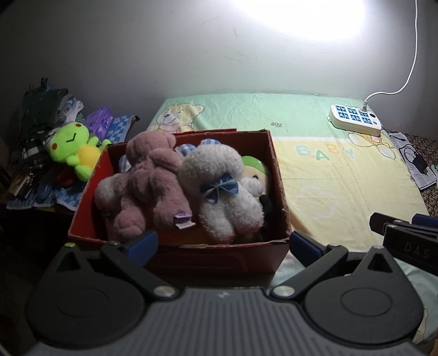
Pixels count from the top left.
As for the point at (90, 167) and the box at (178, 255), the farther away is the point at (90, 167).
As for the point at (240, 188) and the point at (332, 122), the farther away is the point at (332, 122).
As for the point at (82, 321) and the point at (327, 80), the farther away is the point at (327, 80).
As for the point at (248, 51) and the point at (223, 168), the farther away is the point at (248, 51).
From the point at (248, 51) to the box at (178, 255) it is 60cm.
